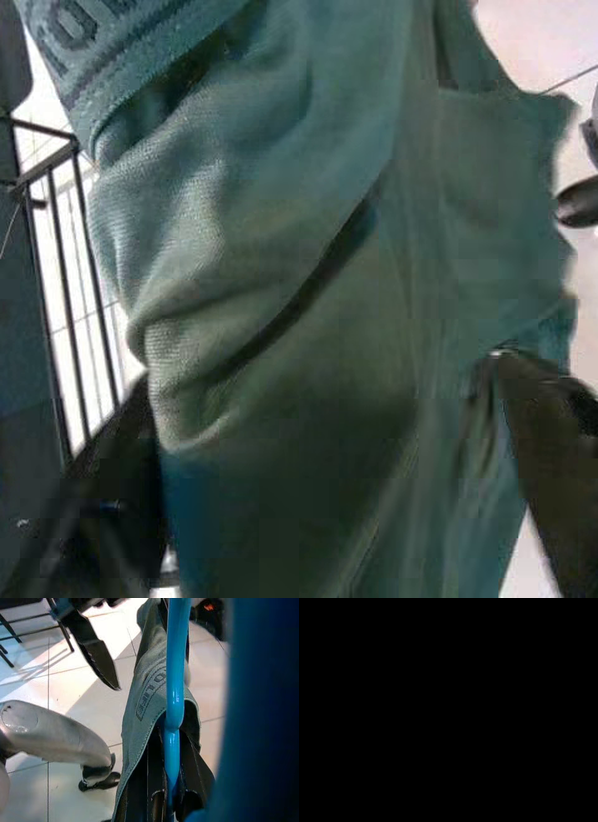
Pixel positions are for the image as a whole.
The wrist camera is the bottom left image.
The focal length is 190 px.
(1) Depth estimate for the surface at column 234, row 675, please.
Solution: 0.058 m
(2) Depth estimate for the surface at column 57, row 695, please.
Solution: 1.066 m
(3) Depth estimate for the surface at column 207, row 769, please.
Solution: 0.071 m
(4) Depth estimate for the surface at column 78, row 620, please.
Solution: 0.184 m
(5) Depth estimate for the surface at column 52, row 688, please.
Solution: 1.104 m
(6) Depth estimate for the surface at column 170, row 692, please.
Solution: 0.066 m
